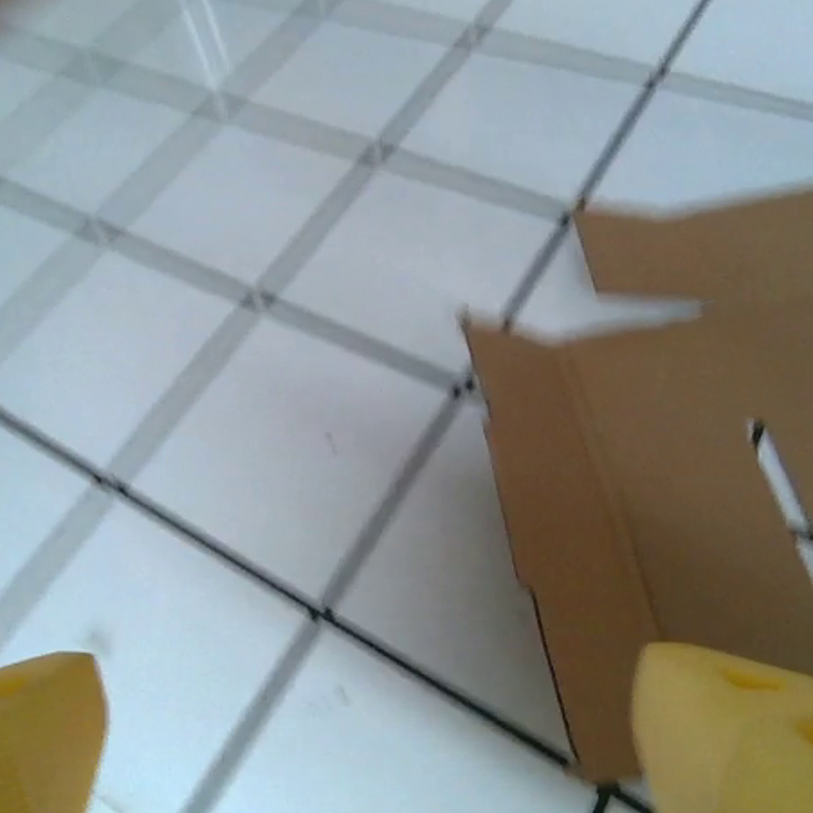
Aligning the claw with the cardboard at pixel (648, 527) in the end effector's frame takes 9.6 centimetres right and 6.3 centimetres down.
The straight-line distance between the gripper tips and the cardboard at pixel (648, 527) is 17.2 centimetres.
